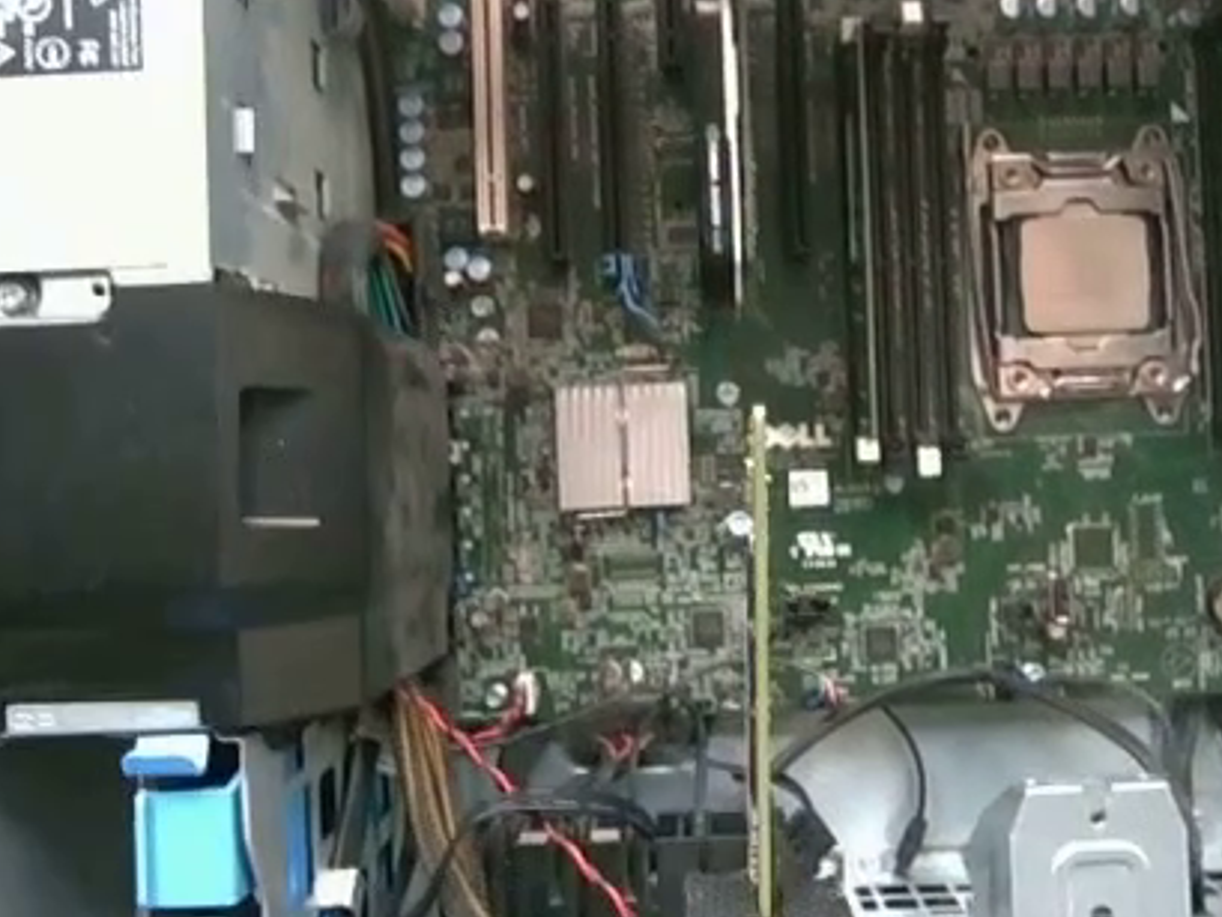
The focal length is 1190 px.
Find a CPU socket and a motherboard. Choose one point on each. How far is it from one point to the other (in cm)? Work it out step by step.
CPU socket: pixel (1083, 237), depth ≈ 39.8 cm
Motherboard: pixel (921, 156), depth ≈ 40.4 cm
Offset in the image plane ≈ 6.1 cm
Depth offset = 40.4 - 39.8 = 0.6 cm
Total distance = √(offset in the image plane² + depth offset²) = √(6.1² + 0.6²) = 6.1 cm
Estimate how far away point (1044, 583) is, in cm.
40.4
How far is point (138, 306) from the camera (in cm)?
25.5
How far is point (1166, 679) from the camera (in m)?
0.403
